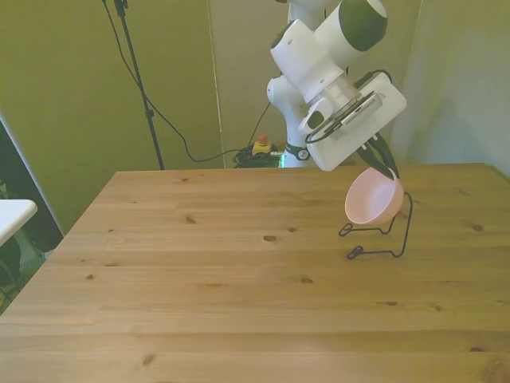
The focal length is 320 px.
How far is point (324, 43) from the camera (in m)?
0.59
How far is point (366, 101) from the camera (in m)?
0.58
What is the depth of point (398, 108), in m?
0.58
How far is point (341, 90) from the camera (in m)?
0.55
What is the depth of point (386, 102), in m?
0.58
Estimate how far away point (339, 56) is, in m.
0.59
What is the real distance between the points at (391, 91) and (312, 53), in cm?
16.3
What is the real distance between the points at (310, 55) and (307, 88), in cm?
5.5
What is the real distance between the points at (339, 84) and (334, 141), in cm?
10.1
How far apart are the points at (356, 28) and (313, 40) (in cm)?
7.4
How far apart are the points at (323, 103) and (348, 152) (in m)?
0.10
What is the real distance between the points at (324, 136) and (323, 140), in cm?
0.9
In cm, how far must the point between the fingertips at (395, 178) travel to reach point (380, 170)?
3.6
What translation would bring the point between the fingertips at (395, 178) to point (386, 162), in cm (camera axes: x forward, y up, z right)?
-1.5, 3.0, -2.3
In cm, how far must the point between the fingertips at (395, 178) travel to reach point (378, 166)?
4.8
